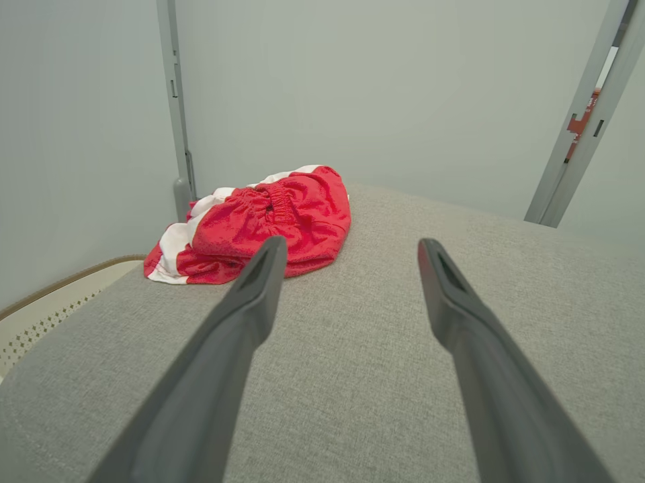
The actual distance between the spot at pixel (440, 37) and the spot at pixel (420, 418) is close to 722 millimetres.
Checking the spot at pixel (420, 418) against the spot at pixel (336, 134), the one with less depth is the spot at pixel (420, 418).
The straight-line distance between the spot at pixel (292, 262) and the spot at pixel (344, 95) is 600 millimetres.
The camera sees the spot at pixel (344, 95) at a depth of 777 millimetres.
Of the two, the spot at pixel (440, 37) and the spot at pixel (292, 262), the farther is the spot at pixel (440, 37).
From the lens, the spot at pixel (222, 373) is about 68 millimetres away.
